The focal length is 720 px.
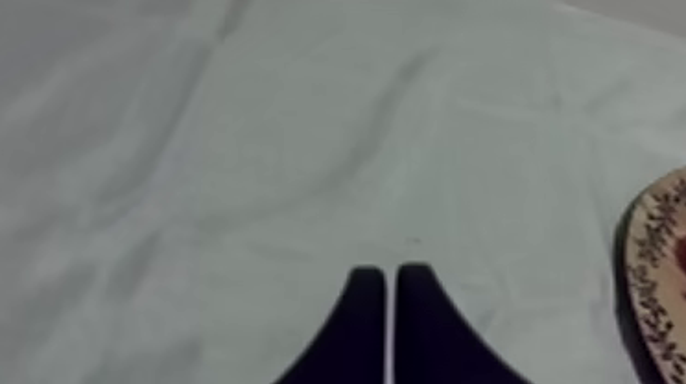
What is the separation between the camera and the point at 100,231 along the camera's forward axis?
354 mm

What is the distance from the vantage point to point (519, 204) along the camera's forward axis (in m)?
0.442

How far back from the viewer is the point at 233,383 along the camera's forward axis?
1.016 feet

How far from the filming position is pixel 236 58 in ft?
1.585

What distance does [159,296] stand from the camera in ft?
1.099

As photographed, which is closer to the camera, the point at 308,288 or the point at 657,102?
the point at 308,288

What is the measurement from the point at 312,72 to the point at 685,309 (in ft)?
0.965

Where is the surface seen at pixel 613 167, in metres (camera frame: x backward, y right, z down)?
(-0.494, 0.196, -0.017)

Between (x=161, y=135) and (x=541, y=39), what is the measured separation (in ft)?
1.145

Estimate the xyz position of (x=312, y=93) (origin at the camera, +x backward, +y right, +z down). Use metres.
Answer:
(-0.477, -0.020, -0.066)

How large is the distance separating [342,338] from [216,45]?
417 mm

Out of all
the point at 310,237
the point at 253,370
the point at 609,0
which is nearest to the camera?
the point at 253,370

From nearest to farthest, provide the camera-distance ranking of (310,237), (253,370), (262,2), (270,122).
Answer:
(253,370) < (310,237) < (270,122) < (262,2)

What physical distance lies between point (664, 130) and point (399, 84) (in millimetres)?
232

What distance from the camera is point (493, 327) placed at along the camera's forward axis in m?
0.370

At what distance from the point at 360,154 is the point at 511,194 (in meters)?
0.100

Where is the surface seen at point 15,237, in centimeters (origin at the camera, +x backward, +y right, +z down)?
(-33.5, -16.6, 2.5)

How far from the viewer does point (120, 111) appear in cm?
41.8

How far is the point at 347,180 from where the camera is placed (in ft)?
1.390

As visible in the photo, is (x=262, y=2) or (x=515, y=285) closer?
(x=515, y=285)

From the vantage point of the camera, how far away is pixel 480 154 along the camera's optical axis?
469mm

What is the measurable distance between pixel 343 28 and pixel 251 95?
4.65 inches

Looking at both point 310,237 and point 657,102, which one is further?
point 657,102
